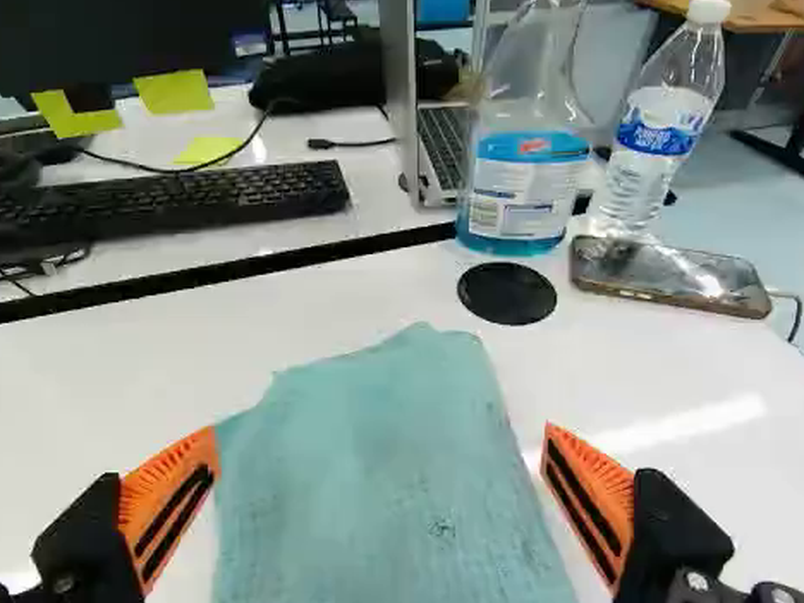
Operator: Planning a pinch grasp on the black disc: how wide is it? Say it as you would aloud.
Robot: Nine centimetres.
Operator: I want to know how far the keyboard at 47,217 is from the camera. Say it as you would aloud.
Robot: Forty-four centimetres.
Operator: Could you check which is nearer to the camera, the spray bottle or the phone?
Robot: The spray bottle.
